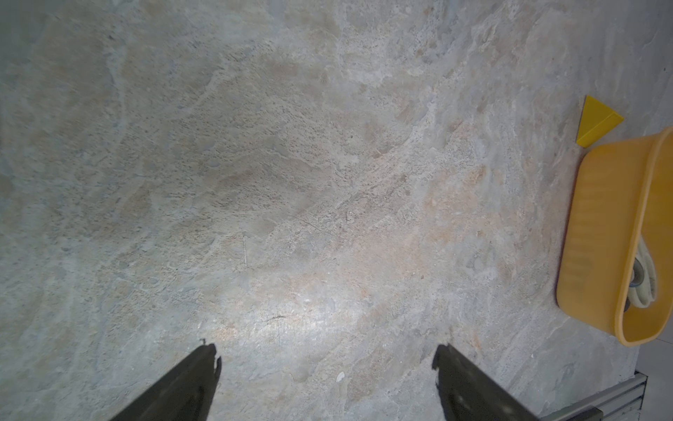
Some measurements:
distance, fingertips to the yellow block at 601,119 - 43.1 cm
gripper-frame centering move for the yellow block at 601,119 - right: 34.3 cm; up: 6.1 cm
